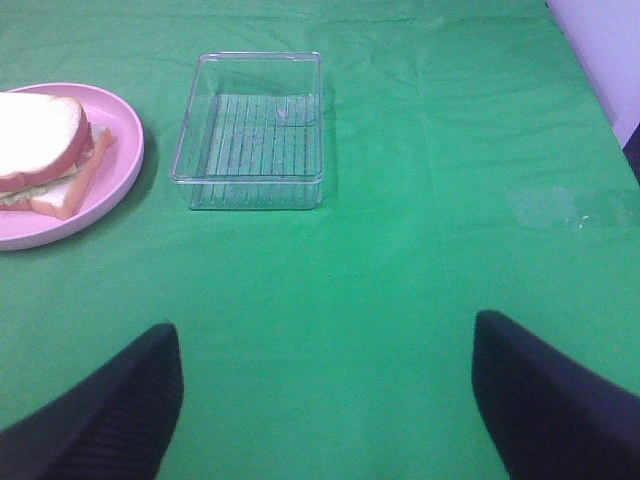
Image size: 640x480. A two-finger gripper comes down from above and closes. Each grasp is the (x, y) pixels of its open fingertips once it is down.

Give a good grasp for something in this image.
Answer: [[179, 122], [211, 130]]

